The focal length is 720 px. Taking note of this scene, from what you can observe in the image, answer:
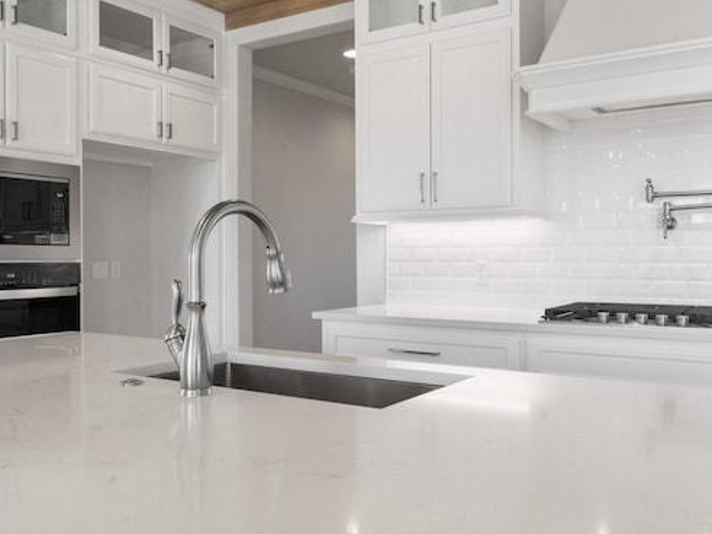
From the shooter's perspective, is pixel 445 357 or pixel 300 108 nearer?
pixel 445 357

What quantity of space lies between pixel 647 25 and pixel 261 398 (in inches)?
89.6

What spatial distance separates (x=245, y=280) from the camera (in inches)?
183

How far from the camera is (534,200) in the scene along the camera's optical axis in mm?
3275

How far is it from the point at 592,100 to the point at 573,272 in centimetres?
86

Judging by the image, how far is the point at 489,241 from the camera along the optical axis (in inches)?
141

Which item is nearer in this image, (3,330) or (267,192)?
(3,330)

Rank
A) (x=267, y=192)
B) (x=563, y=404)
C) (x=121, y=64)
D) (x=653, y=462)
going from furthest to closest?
(x=267, y=192) > (x=121, y=64) > (x=563, y=404) > (x=653, y=462)

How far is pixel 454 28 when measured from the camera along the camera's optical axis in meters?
3.29

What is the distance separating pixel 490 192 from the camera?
3.18 metres

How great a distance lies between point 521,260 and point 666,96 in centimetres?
107

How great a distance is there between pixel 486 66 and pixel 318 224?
3.45 metres

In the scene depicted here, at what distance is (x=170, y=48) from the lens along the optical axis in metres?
4.18

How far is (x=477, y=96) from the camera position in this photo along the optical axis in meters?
3.22

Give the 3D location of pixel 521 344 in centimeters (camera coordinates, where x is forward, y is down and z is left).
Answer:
(282, 31, -65)

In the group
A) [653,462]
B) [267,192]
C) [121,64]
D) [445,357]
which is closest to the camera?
[653,462]

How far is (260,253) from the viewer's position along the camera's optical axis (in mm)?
5901

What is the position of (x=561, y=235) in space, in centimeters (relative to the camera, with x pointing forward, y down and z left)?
(337, -15, -98)

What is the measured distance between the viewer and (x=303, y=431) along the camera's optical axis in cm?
105

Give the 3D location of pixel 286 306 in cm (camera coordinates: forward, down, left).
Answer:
(609, 34, 59)

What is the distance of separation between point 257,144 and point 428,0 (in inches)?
105

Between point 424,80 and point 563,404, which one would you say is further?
point 424,80

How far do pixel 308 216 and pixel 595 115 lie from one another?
3529mm
